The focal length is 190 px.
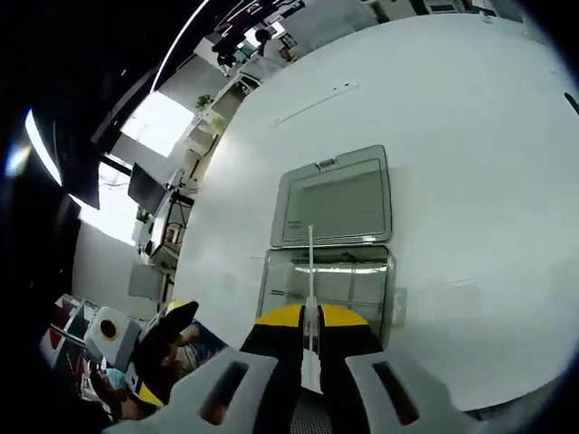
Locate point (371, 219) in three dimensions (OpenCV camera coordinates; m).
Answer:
(0.069, -0.001, 0.192)

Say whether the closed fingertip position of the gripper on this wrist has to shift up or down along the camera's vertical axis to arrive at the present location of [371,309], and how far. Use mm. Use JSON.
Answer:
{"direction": "down", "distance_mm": 44}

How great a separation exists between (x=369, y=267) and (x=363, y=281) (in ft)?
0.060

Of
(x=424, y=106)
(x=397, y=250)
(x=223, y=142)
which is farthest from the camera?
(x=223, y=142)

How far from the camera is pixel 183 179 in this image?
3.825 meters

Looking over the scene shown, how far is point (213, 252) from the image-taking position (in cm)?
45.3

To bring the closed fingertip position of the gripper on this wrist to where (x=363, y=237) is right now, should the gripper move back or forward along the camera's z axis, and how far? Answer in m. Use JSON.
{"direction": "forward", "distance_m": 0.060}

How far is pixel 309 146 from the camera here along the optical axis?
0.362 metres

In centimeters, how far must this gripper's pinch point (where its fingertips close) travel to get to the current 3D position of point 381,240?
8.3

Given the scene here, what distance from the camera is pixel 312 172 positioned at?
0.266m

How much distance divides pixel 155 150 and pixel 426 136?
16.566 feet

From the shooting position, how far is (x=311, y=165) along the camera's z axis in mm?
262

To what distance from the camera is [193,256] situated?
0.546 metres

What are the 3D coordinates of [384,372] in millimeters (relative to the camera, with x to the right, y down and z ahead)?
(27, 52, 45)

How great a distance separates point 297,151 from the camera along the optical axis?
0.383 metres

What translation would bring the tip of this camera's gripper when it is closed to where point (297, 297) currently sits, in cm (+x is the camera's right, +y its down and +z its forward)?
(-2.2, 5.2, 12.4)

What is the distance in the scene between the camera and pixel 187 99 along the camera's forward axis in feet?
11.908

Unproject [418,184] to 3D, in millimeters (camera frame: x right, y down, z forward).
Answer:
(140, -44, 203)

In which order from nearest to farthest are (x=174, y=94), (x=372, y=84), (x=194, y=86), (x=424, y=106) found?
(x=424, y=106)
(x=372, y=84)
(x=174, y=94)
(x=194, y=86)

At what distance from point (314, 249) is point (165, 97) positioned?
18.676ft

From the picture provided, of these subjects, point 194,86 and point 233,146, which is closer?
point 233,146

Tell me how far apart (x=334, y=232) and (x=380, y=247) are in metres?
0.063

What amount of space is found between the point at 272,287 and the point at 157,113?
17.723 ft

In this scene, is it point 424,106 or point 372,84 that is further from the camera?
point 372,84

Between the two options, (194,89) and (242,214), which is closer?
(242,214)

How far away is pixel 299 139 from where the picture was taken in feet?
1.291

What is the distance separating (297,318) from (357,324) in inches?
1.22
